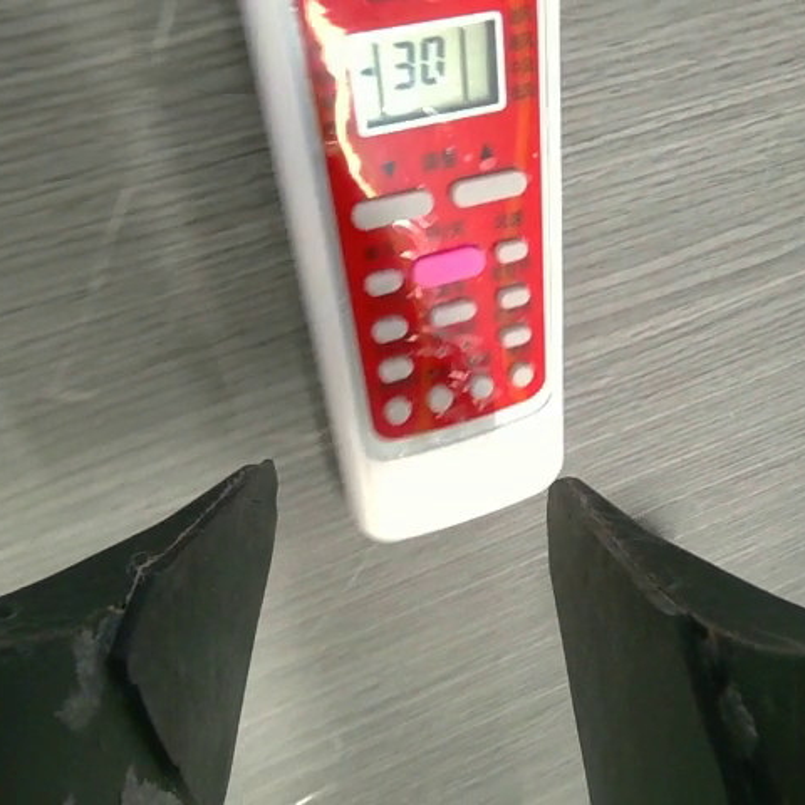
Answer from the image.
the white remote at 406,88 forward offset from the gripper tips along the gripper's axis: 4 cm.
